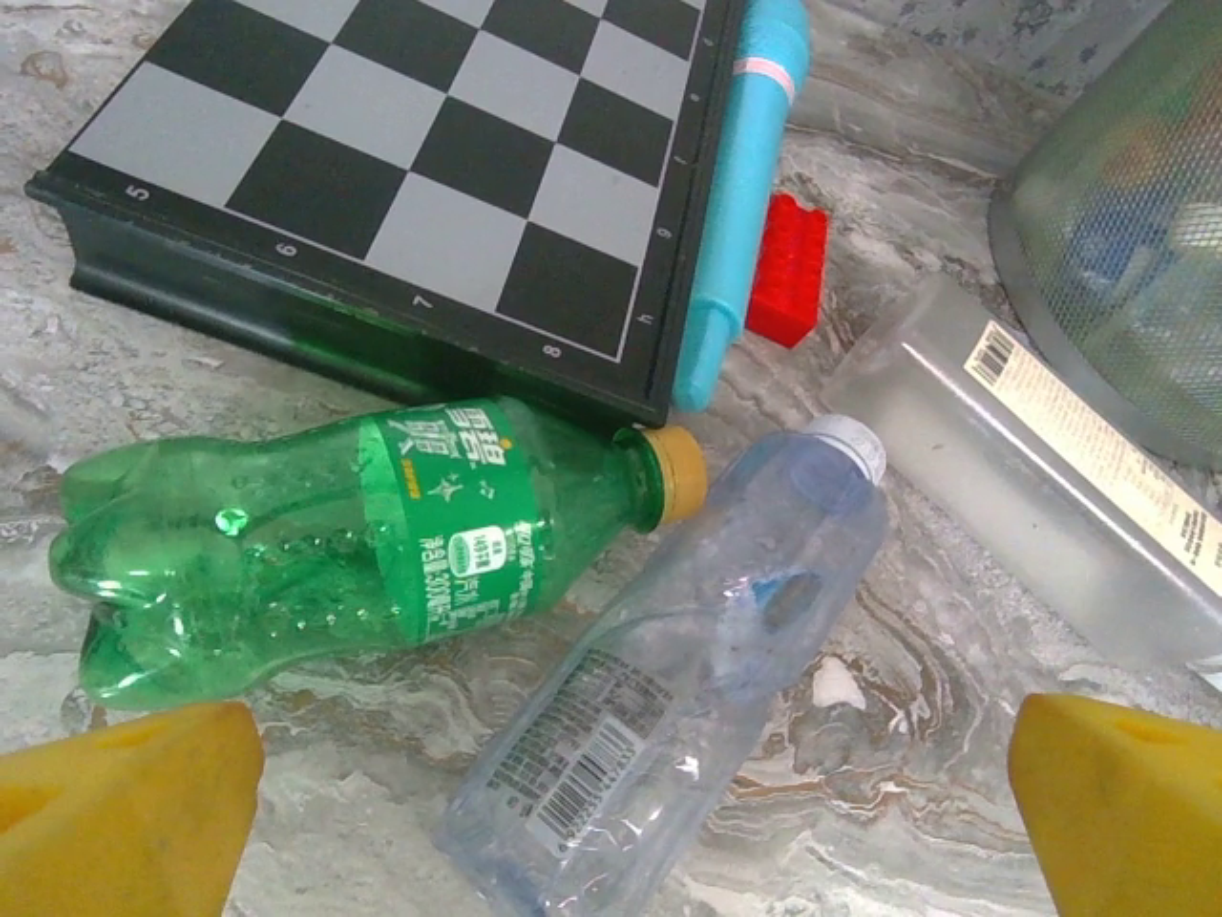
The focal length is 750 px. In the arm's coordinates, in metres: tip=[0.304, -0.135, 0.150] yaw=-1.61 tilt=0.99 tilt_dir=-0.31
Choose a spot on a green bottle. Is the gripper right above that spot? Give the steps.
Green bottle: at (396, 530)
Spot straight below the gripper: (481, 792)
Gap right in the picture ≈ -0.027 m
Gap up in the picture ≈ 0.053 m
Picture right, in the arm's axes = (cos(yaw), sin(yaw)) = (cos(-1.61), sin(-1.61)) = (-0.039, -0.999)
Picture up, in the arm's axes = (-sin(yaw), cos(yaw)) = (0.999, -0.039)
Move = gap right · picture right + gap up · picture up = -0.027 · (-0.039, -0.999) + 0.053 · (0.999, -0.039) = (0.054, 0.025) m
New position = tip + move = (0.304, -0.135) + (0.054, 0.025) = (0.358, -0.110) m
Length of the move = √(0.054² + 0.025²) = 0.060 m
Lined up (within 0.02 m)? 0.060 ≥ 0.02, so no
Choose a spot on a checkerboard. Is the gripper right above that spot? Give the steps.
Checkerboard: at (468, 172)
Spot straight below the gripper: (481, 792)
Gap right in the picture ≈ -0.022 m
Gap up in the picture ≈ 0.184 m
Picture right, in the arm's axes = (cos(yaw), sin(yaw)) = (cos(-1.61), sin(-1.61)) = (-0.039, -0.999)
Picture up, in the arm's axes = (-sin(yaw), cos(yaw)) = (0.999, -0.039)
Move = gap right · picture right + gap up · picture up = -0.022 · (-0.039, -0.999) + 0.184 · (0.999, -0.039) = (0.185, 0.015) m
New position = tip + move = (0.304, -0.135) + (0.185, 0.015) = (0.489, -0.120) m
Length of the move = √(0.185² + 0.015²) = 0.186 m
Lined up (within 0.02 m)? 0.186 ≥ 0.02, so no
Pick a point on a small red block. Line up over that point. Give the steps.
Small red block: at (787, 295)
Spot straight below the gripper: (481, 792)
Gap right in the picture ≈ 0.113 m
Gap up in the picture ≈ 0.193 m
Picture right, in the arm's axes = (cos(yaw), sin(yaw)) = (cos(-1.61), sin(-1.61)) = (-0.039, -0.999)
Picture up, in the arm's axes = (-sin(yaw), cos(yaw)) = (0.999, -0.039)
Move = gap right · picture right + gap up · picture up = 0.113 · (-0.039, -0.999) + 0.193 · (0.999, -0.039) = (0.188, -0.120) m
New position = tip + move = (0.304, -0.135) + (0.188, -0.120) = (0.492, -0.255) m
Length of the move = √(0.188² + (-0.120)²) = 0.223 m
Lined up before moving (within 0.02 m)? 0.223 ≥ 0.02, so no
